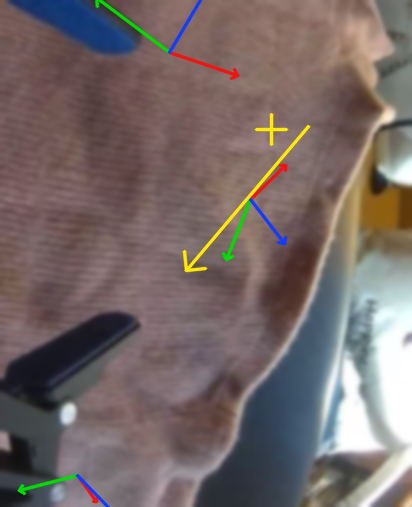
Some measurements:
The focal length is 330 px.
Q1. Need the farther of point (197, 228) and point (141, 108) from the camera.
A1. Point (197, 228).

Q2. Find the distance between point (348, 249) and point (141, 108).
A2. Around 18.5 centimetres.

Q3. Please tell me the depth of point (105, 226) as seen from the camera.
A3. Around 13.1 centimetres.

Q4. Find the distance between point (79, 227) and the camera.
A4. Around 12.5 centimetres.

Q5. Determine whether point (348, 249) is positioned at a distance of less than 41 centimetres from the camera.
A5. Yes.

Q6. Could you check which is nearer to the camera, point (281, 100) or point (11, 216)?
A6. Point (11, 216).

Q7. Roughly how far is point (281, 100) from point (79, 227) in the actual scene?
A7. Around 12.7 centimetres.

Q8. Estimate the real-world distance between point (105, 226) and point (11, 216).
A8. Around 4.0 centimetres.

